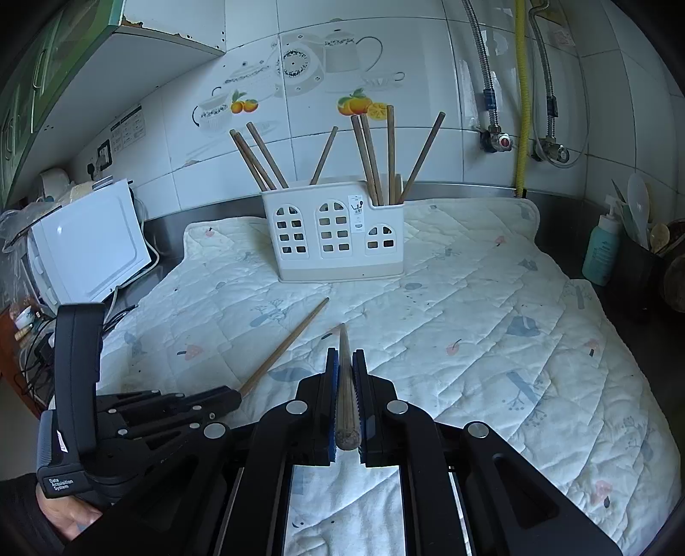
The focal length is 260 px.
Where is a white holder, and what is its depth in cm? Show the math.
Pixel: (329, 234)
Endpoints: (270, 234), (403, 224)
Size in pixels = sqrt((403 - 270)**2 + (234 - 224)**2) = 133 px
Actual size ~ 18.7 cm
Depth = focal length * actual size / size in pixels = 260 * 18.7 / 133 = 36.6 cm
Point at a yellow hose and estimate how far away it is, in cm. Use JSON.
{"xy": [524, 120], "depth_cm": 32.7}
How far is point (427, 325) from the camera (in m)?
0.282
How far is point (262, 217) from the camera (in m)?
0.521
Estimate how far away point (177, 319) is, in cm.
33.8
